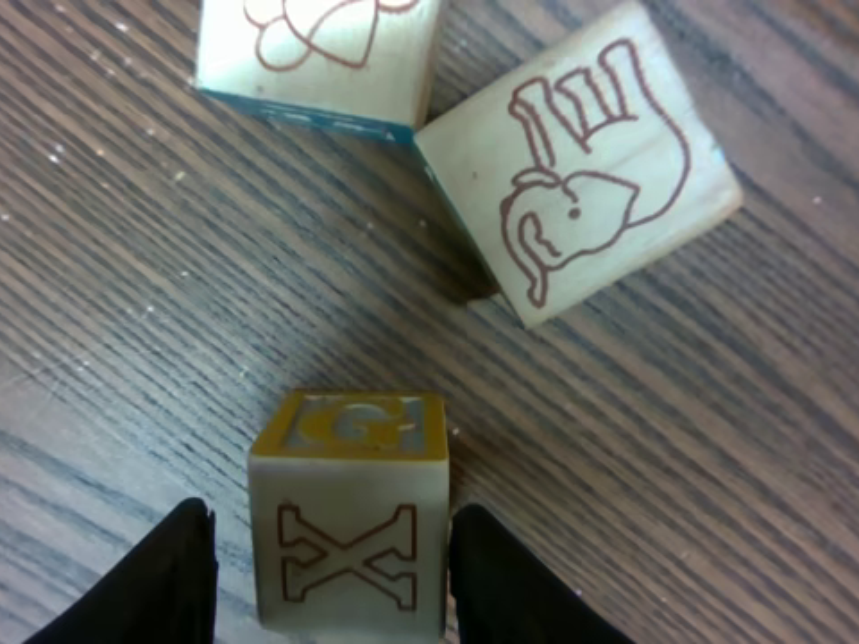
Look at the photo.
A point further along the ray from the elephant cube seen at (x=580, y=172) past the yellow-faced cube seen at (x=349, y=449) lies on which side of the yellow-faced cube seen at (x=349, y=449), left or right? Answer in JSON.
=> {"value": "left"}
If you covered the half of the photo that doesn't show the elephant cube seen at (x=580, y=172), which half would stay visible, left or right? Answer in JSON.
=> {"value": "right"}
